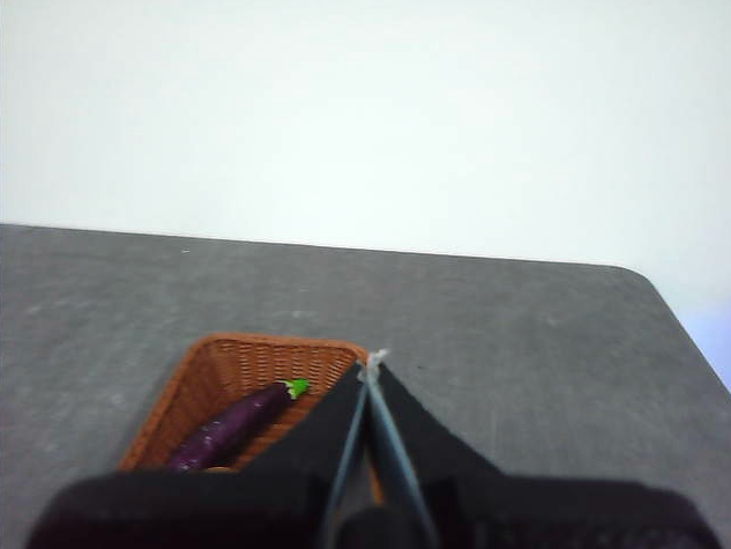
Operator: Give the pixel coordinates of the basket.
Robot: (216, 371)
Operator: Estimate the depth separation of pixel (12, 228) relative to the purple eggplant at (233, 425). I need it in cm.
Robot: 35.6
Operator: What distance separates pixel (64, 400) from the camera (cm)?
Robot: 55.2
